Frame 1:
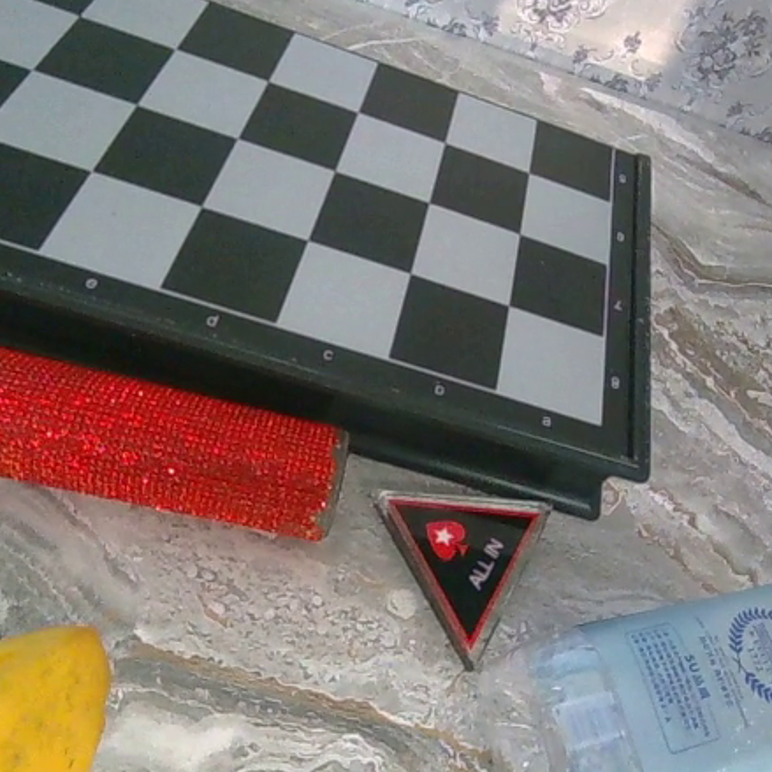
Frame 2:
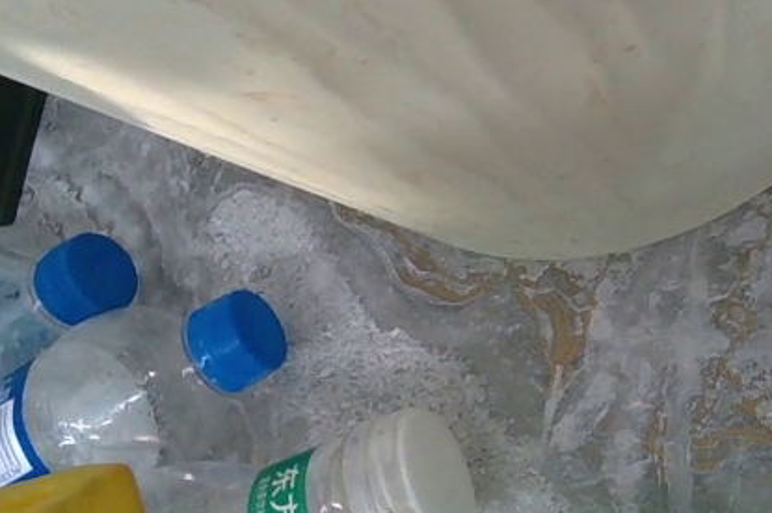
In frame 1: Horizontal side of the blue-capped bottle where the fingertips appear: left
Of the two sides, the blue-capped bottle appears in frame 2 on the left.
